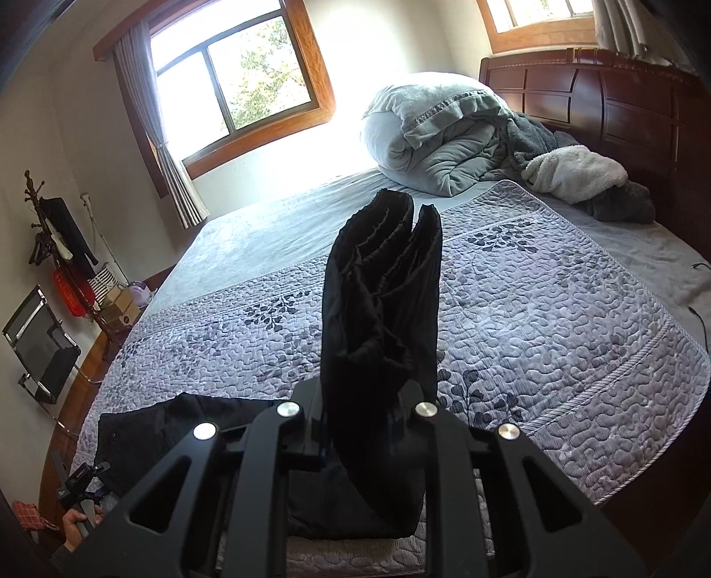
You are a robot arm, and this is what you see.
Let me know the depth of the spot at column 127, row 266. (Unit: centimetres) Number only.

202.1

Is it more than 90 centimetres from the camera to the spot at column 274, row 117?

Yep

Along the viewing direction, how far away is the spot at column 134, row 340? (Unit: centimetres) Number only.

69.7

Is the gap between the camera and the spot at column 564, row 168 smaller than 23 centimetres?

Nope

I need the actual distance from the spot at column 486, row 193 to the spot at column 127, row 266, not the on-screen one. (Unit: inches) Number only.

118.7

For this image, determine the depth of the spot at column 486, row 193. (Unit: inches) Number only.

27.6

